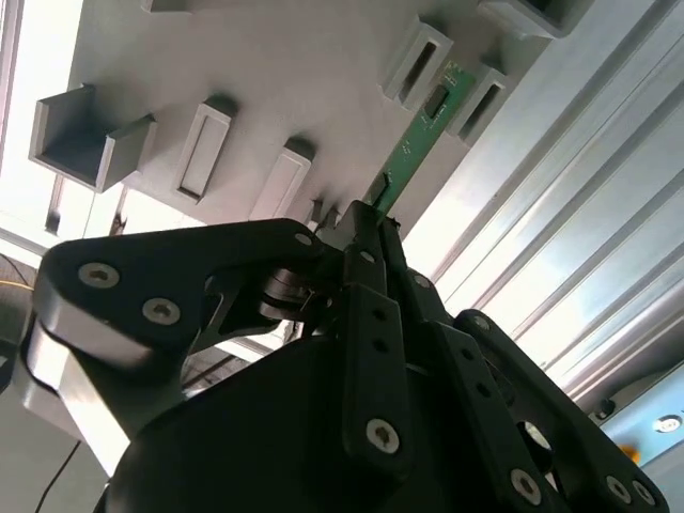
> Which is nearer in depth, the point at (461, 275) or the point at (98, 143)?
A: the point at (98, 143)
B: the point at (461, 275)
A
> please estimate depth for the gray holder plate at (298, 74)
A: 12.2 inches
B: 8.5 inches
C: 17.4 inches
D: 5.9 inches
B
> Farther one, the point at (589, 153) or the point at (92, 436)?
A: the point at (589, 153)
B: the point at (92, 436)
A
